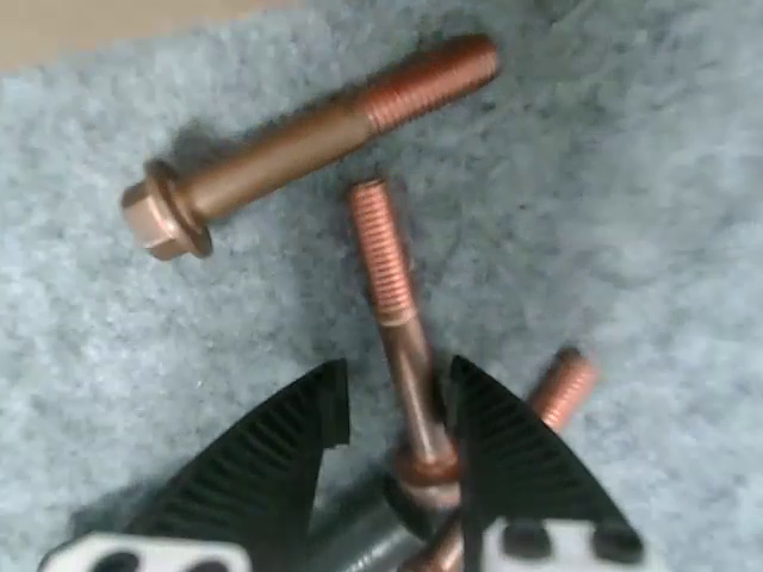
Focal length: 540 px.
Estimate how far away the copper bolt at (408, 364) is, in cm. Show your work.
Physical size ~ 7.3 cm
Opposite edges: (377, 180), (433, 504)
Size in pixels = sqrt((433 - 377)**2 + (504 - 180)**2) = 329 px
Distance = focal length * physical size / size in pixels = 540 * 7.3 / 329 = 12.0 cm
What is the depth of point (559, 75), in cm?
11.0
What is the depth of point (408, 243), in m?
0.119
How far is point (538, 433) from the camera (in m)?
0.101
